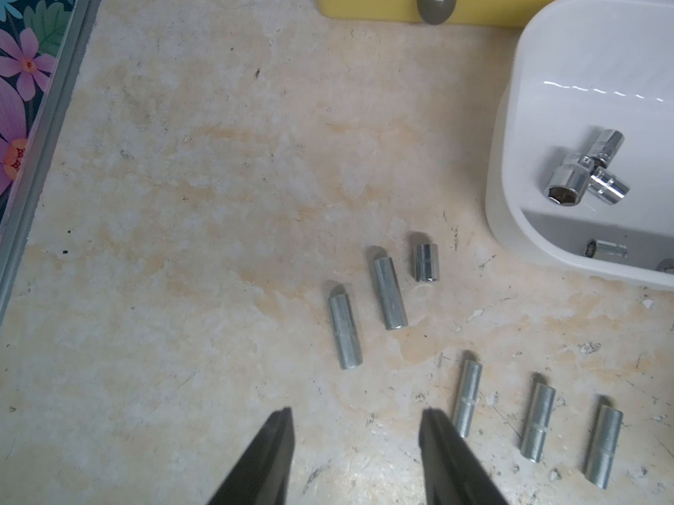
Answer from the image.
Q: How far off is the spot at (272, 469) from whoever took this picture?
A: 7.5 centimetres
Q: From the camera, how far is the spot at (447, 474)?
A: 7.1 centimetres
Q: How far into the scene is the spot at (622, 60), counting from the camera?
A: 20.2 centimetres
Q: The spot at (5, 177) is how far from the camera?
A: 33.3 centimetres
